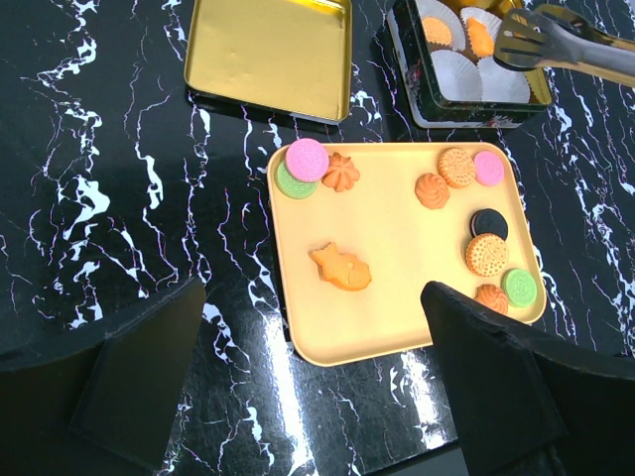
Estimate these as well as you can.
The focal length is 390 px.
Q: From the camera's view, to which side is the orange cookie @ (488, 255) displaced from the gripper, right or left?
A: right
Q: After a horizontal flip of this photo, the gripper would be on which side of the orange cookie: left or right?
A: right
